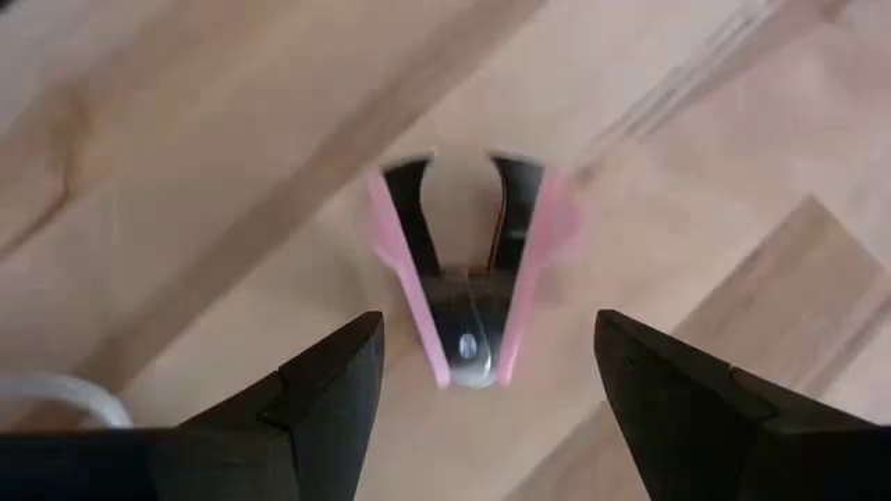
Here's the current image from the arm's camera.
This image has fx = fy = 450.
The fingertips will meet the pink stapler remover at [471, 284] after a gripper-frame move of 0.6 cm left, 0.7 cm up and 1.0 cm forward.
